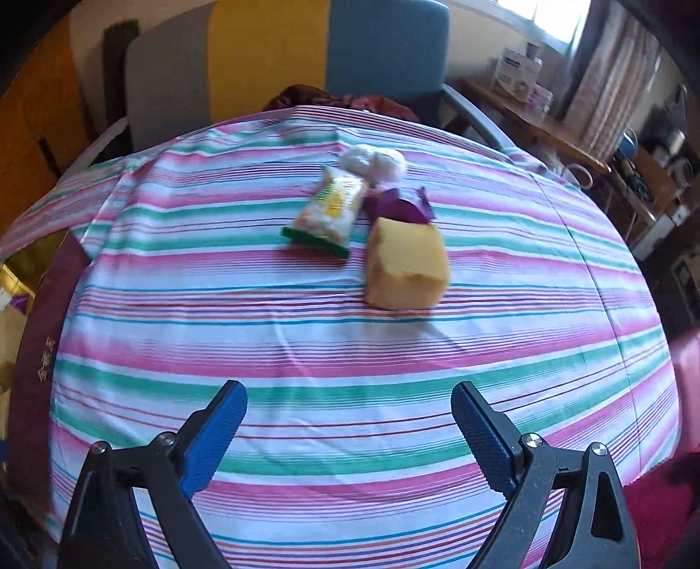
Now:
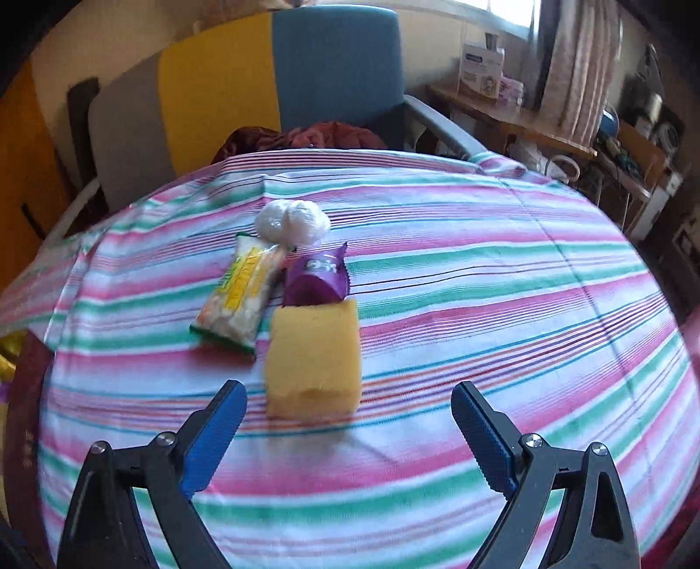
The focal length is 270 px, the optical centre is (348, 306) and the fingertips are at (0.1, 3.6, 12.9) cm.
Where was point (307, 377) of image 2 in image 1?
[413, 266]
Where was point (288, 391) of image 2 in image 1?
[401, 272]
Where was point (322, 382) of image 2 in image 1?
[425, 271]
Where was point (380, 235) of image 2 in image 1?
[440, 190]
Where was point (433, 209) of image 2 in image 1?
[477, 181]
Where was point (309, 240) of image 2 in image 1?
[394, 179]
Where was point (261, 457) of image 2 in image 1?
[357, 338]
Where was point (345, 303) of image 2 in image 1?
[430, 225]
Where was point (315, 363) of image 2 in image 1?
[417, 258]
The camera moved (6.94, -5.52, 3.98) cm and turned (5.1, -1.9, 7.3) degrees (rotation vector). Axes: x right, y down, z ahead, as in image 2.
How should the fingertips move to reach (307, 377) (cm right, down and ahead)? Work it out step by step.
Match in image 1: (413, 266)
Lens distortion: small
Without the rotation = (413, 266) rotated by (-5.1, 1.9, -7.3) degrees = (418, 282)
Parallax in x = 418 - 307 = 111 px
Pixels from centre = 418 - 348 = 70 px
Depth = (focal length * move right - pixels from centre * move ahead) / parallax = (270 * 6.94 - 70 * 3.98) / 111 = (1873.8 - 278.6) / 111 = 1595.2 / 111 = 14.4 cm
Right of the camera = (x - centre x) * depth / focal length = (307 - 348) * 14.4 / 270 = -2.2 cm
Down from the camera = (y - centre y) * depth / focal length = (377 - 306) * 14.4 / 270 = 3.8 cm
From the fingertips = (right, down, depth) - fingertips = (-2.2, 3.8, 14.4) - (0.1, 3.6, 12.9) = (-2.3, 0.2, 1.5) cm
Is that point where the fingertips would close? maybe
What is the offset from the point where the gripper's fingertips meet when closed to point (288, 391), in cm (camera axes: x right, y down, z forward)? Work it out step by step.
Match in image 1: (401, 272)
Lens distortion: small
Without the rotation = (401, 272) rotated by (-5.1, 1.9, -7.3) degrees = (407, 289)
Parallax in x = 407 - 288 = 119 px
Pixels from centre = 407 - 348 = 59 px
Depth = (focal length * move right - pixels from centre * move ahead) / parallax = (270 * 6.94 - 59 * 3.98) / 119 = (1873.8 - 234.82) / 119 = 1638.98 / 119 = 13.8 cm
Right of the camera ~ -3.2 cm
Down from the camera ~ 4.6 cm
From the fingertips = (right, down, depth) - fingertips = (-3.2, 4.6, 13.8) - (0.1, 3.6, 12.9) = (-3.3, 1.0, 0.9) cm
Is that point where the fingertips would close? maybe
